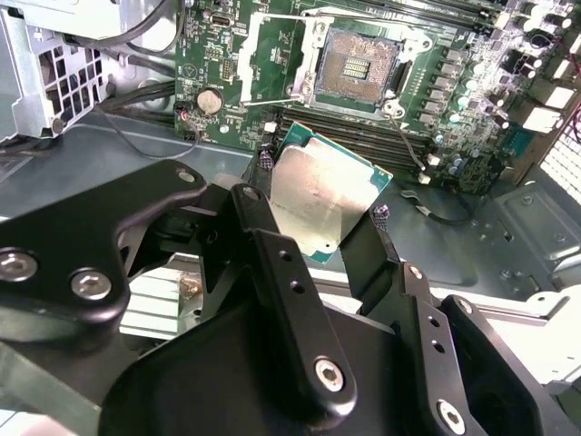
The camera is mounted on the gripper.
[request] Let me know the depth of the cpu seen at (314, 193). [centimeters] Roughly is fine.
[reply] 15cm
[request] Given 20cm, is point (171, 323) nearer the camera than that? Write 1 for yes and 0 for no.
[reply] 0
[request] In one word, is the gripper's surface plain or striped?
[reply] Plain
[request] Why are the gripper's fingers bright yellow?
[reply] The gripper's fingers are black, not yellow.
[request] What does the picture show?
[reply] A black robotic gripper holds a processor chip in front of a green circuit board with an empty socket inside a metal computer case.
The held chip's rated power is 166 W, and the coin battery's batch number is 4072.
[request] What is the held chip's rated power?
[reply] 166 W
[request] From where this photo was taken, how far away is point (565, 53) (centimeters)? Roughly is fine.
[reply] 26cm
